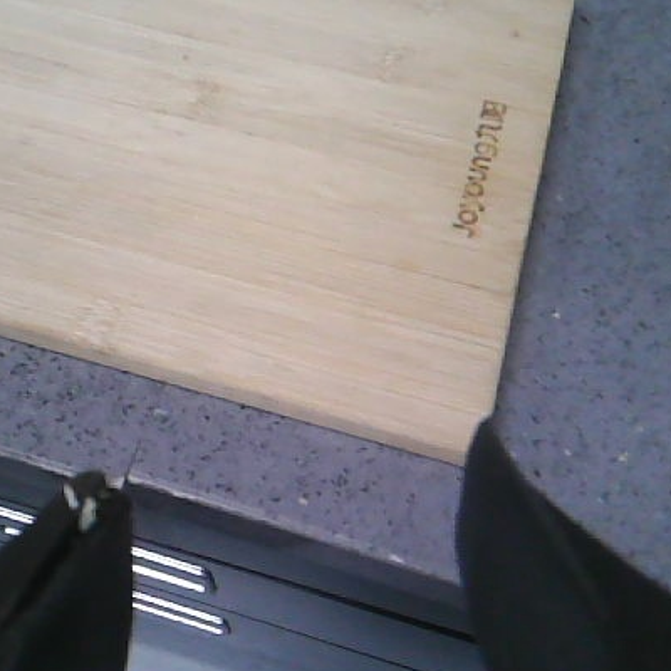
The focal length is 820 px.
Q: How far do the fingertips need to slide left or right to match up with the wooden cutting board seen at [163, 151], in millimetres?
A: It comes to 50 millimetres to the left.
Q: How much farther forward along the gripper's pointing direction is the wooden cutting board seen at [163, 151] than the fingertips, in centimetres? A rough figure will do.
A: Roughly 24 centimetres ahead of the tips.
